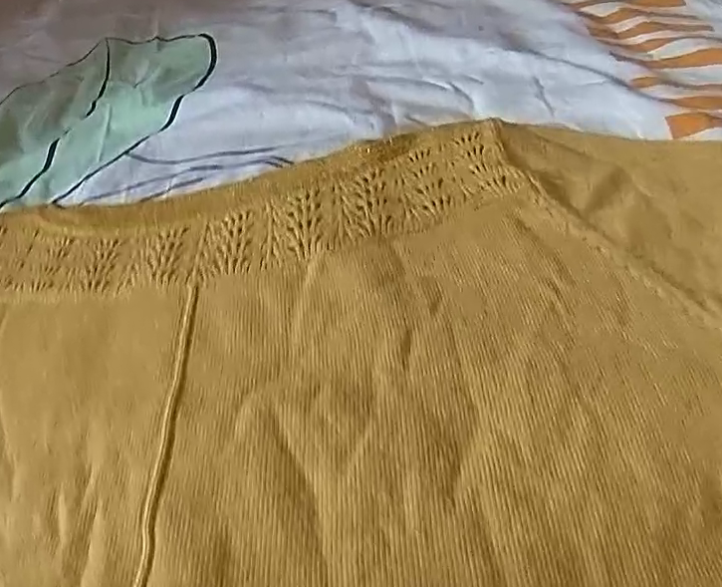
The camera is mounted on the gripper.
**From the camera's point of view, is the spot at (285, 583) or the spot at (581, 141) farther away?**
The spot at (581, 141).

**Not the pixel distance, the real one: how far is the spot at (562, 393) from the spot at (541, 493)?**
~1.6 inches.

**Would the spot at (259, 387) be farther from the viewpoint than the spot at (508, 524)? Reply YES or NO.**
YES.

